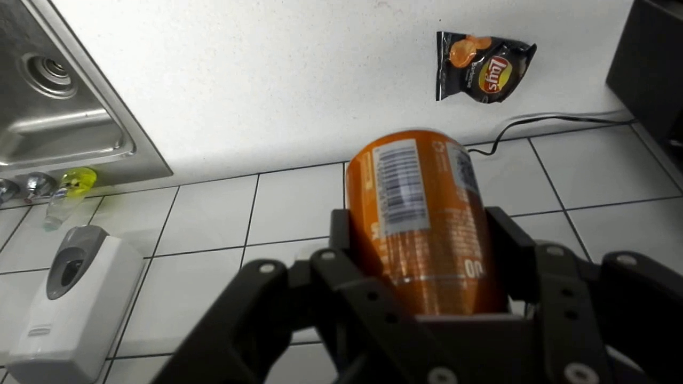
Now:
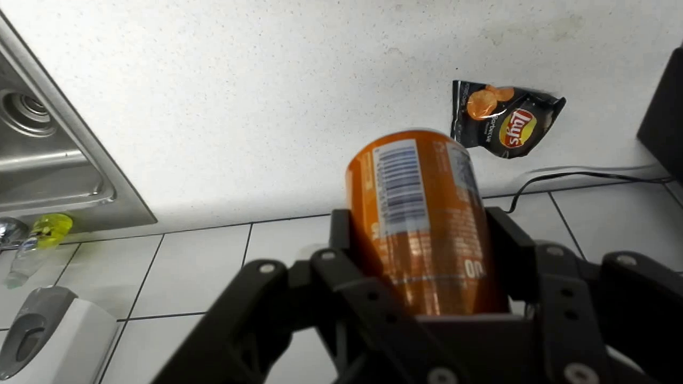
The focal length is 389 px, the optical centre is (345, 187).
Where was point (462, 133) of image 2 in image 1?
[446, 81]
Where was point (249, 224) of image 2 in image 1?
[257, 175]
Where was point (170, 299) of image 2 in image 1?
[189, 239]
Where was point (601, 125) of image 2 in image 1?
[572, 72]
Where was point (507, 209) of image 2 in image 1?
[489, 153]
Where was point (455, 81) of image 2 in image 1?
[439, 32]
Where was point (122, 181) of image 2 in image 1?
[141, 135]
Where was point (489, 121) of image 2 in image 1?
[469, 68]
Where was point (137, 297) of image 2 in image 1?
[159, 240]
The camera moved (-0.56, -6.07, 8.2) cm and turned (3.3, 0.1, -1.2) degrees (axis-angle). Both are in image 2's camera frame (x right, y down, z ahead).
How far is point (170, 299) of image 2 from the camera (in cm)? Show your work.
Same point in image 1: (189, 239)
Lens distortion: small
With the camera's turn undone = (189, 239) rotated by (-3.3, -0.1, 1.2) degrees = (185, 259)
Parallax in y = 259 − 299 = -40 px
Pixels from centre = 259 − 187 = 72 px
Depth = (focal length × move down − pixels from centre × move ahead) ÷ parallax = (389 × (-6.07) − 72 × 8.2) ÷ (-40) = (-2361.23 − 590.4) ÷ (-40) = -2951.63 ÷ (-40) = 73.8 cm
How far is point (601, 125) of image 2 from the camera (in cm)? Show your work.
Same point in image 1: (572, 72)
Lens distortion: small
With the camera's turn undone = (572, 72) rotated by (-3.3, -0.1, 1.2) degrees = (570, 101)
Parallax in x = 570 − 601 = -31 px
Pixels from centre = 570 − 345 = 225 px
Depth = (focal length × move right − pixels from centre × move ahead) ÷ parallax = (389 × (-0.56) − 225 × 8.2) ÷ (-31) = (-217.84 − 1845) ÷ (-31) = -2062.84 ÷ (-31) = 66.5 cm
